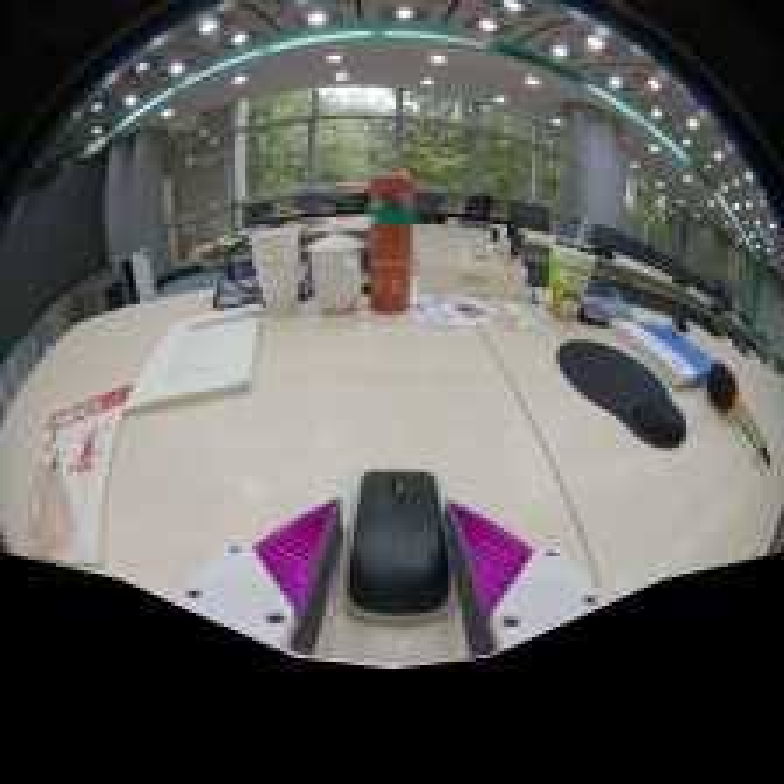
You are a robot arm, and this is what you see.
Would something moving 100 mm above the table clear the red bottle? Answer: no
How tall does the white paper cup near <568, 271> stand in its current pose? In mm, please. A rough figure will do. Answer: 132 mm
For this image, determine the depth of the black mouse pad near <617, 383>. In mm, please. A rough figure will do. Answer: 332 mm
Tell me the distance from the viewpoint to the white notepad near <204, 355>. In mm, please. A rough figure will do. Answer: 348 mm
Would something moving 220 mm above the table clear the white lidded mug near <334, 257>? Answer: yes
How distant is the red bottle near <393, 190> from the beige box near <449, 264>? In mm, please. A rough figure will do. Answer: 224 mm
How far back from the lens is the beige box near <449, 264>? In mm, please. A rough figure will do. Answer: 556 mm
